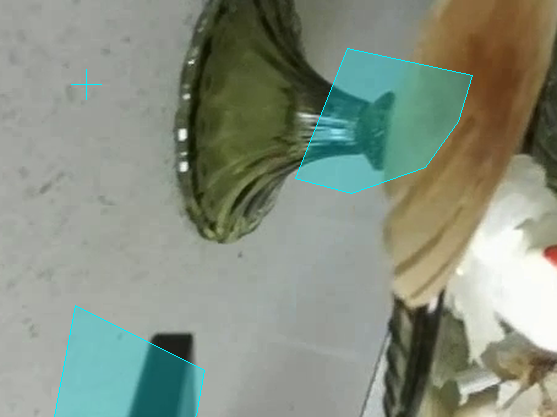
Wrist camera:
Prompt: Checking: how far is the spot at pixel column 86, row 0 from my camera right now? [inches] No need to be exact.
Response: 10

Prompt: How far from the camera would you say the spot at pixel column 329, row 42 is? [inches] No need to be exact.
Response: 18

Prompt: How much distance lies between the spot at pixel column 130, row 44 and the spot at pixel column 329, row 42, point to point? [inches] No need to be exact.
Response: 8

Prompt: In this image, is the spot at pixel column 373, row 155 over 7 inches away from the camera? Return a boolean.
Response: true

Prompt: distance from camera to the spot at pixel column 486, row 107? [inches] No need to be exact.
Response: 8

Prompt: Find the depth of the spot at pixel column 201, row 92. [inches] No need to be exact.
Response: 13

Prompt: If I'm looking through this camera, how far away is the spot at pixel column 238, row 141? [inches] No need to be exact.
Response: 14

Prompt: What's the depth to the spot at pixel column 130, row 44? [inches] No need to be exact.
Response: 11

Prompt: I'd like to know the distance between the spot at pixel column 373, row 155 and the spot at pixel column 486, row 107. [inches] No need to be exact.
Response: 6

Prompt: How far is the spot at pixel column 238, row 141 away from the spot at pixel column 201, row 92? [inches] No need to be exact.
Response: 1

